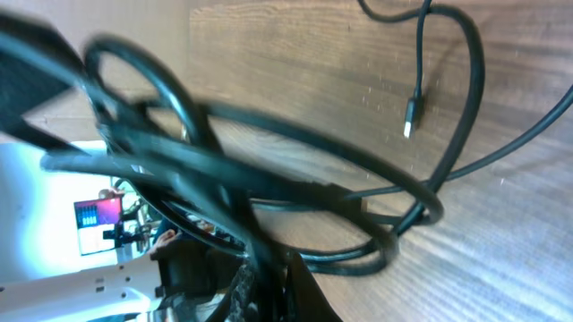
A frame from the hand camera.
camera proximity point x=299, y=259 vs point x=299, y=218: point x=299, y=259
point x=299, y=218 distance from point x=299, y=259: 30.1 cm
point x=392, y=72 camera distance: 24.4 cm
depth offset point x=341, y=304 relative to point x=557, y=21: 16.8 cm
